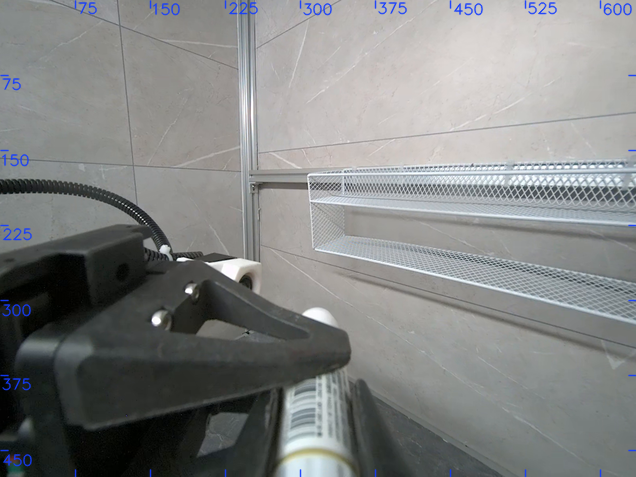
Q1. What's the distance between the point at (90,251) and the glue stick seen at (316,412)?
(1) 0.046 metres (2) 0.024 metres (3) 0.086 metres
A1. 3

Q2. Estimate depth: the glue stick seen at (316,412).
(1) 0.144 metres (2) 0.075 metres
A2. 2

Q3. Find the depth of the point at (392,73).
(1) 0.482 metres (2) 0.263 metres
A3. 1

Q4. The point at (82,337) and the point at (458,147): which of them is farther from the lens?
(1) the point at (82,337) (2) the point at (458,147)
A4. 2

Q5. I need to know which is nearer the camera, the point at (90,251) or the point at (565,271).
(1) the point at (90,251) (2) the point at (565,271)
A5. 1

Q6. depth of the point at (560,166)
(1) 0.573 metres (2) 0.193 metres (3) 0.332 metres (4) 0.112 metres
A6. 3

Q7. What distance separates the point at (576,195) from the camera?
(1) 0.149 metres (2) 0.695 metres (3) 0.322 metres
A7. 3

